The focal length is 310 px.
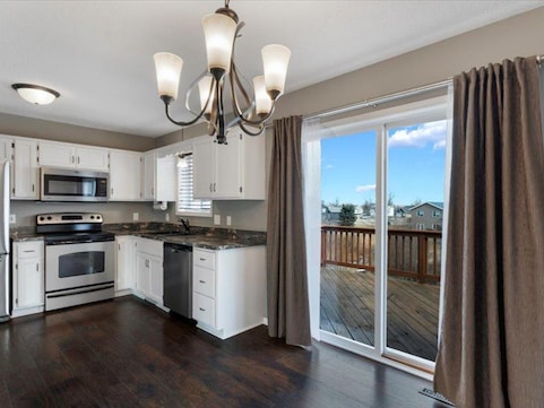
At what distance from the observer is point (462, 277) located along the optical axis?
6.32ft

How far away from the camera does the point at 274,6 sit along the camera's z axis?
1.89 meters

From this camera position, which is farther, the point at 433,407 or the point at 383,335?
the point at 383,335

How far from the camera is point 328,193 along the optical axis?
3050mm

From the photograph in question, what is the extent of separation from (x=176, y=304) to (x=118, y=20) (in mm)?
2802

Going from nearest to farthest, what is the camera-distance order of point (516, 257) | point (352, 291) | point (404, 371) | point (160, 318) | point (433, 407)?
point (516, 257) → point (433, 407) → point (404, 371) → point (352, 291) → point (160, 318)

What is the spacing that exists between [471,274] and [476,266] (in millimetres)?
80

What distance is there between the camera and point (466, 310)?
181cm

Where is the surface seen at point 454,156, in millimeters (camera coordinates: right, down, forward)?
(1196, -311, 1961)

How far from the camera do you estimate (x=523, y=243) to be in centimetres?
167

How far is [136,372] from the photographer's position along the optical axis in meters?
2.56

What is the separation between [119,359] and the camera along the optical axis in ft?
9.05

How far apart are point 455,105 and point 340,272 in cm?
176

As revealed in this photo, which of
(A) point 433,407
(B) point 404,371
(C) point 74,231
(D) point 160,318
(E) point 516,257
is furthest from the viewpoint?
(C) point 74,231

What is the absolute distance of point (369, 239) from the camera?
2.77m

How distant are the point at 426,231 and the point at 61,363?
127 inches

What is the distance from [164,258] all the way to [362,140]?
267 cm

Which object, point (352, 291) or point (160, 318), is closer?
point (352, 291)

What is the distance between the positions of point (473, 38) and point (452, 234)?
1327 mm

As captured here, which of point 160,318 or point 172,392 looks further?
point 160,318

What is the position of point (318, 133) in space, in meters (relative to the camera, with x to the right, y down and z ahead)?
(0.45, -0.66, 2.92)

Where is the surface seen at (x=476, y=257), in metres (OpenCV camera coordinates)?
(1.27, 0.33, 1.84)

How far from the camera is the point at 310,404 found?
6.87 ft
